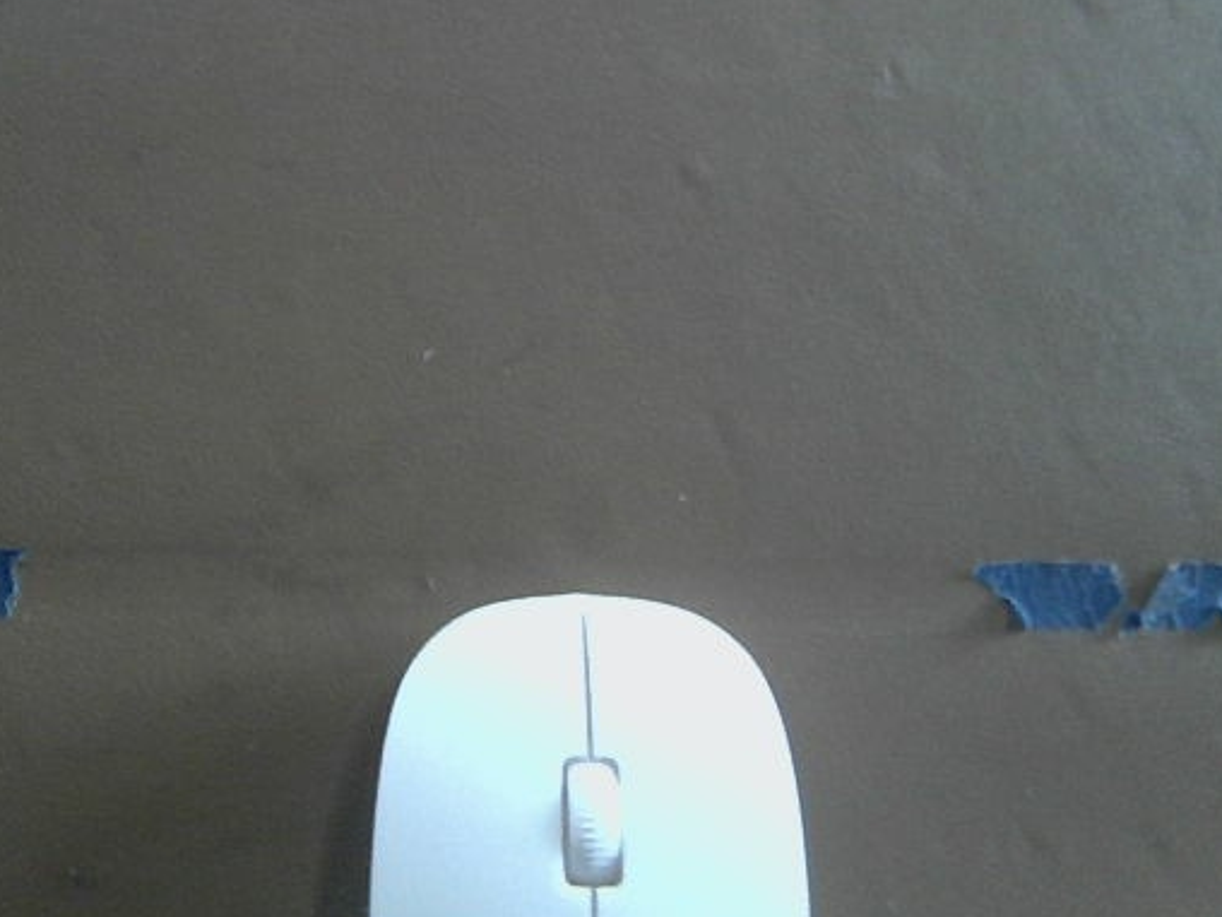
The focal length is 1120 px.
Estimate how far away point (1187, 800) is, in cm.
16.5
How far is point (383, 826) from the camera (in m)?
0.145
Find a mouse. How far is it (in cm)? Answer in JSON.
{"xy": [588, 785], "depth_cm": 14.3}
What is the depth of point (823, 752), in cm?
16.4
